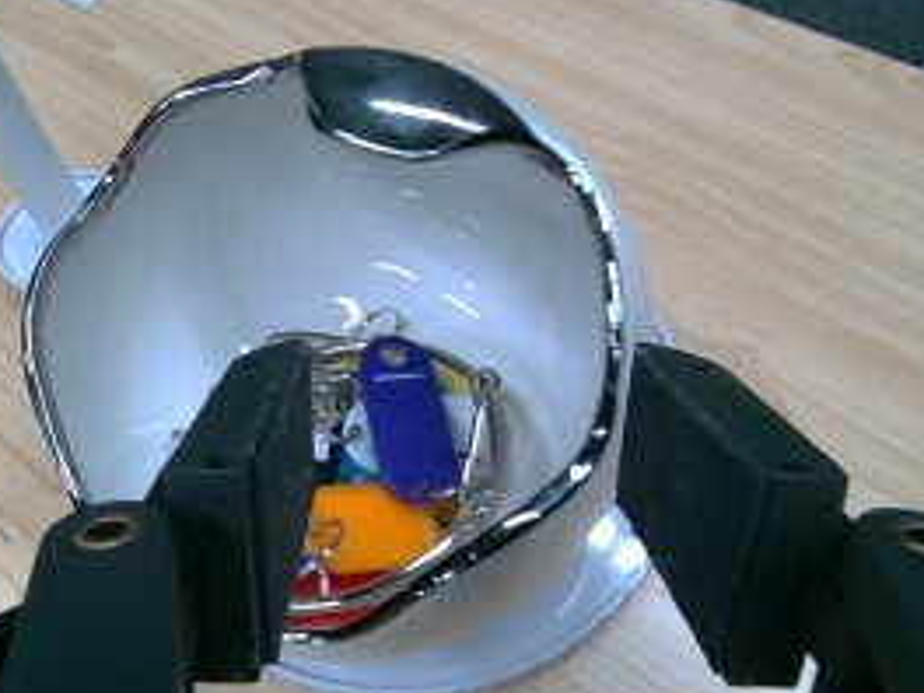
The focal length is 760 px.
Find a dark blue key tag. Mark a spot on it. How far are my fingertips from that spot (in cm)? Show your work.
Where the fingertips would meet: pixel (468, 421), depth: about 11.2 cm
Dark blue key tag: pixel (397, 383), depth: about 19.9 cm
Forward = object depth - fingertip depth = 19.9 - 11.2 = 8.7 cm
Right of the fingertips: about -1.2 cm
Down from the fingertips: about -0.5 cm
Straight-line distance = sqrt(forward^2 + right^2 + down^2) = sqrt(8.7^2 + (-1.2)^2 + (-0.5)^2) = 8.8 cm
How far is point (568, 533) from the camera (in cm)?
14.3
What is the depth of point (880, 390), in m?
0.23
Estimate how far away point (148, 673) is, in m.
0.05
